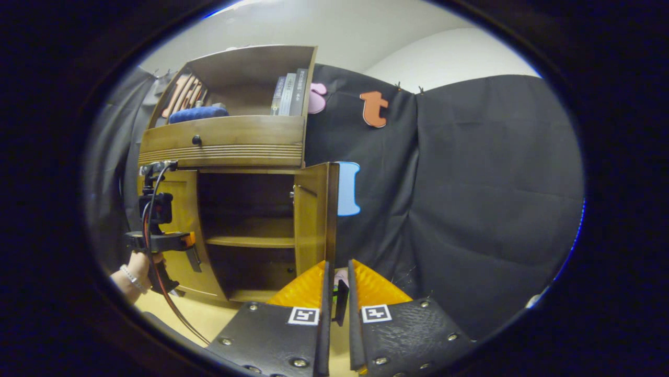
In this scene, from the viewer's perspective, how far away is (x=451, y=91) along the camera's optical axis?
618 millimetres

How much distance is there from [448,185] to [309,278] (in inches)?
32.51

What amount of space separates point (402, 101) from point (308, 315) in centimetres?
118.4

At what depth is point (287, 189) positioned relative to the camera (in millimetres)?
677

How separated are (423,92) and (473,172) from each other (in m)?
0.70

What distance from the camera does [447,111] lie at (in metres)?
0.68

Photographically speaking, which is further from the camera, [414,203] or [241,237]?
[414,203]

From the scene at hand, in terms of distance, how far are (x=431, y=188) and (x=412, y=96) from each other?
0.74 metres

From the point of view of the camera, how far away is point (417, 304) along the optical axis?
0.06 metres

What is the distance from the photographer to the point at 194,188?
0.30 meters

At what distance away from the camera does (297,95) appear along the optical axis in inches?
17.43

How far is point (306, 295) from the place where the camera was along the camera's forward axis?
88 mm

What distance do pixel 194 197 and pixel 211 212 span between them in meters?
0.34

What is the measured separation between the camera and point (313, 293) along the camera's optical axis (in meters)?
0.09

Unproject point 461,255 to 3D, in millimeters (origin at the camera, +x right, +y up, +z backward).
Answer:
(583, -331, -562)

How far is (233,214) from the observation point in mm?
611

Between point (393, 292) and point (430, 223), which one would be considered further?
point (430, 223)

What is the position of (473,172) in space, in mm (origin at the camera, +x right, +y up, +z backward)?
(626, 103, -562)

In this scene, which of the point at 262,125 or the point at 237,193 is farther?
the point at 237,193

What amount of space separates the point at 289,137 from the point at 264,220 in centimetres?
38.1

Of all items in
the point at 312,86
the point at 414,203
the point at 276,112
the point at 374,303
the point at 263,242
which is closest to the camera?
the point at 374,303

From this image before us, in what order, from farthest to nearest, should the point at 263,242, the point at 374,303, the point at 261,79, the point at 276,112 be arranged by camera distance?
the point at 261,79 > the point at 276,112 > the point at 263,242 > the point at 374,303

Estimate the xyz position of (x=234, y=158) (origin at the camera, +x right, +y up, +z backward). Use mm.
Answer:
(-222, 84, -316)
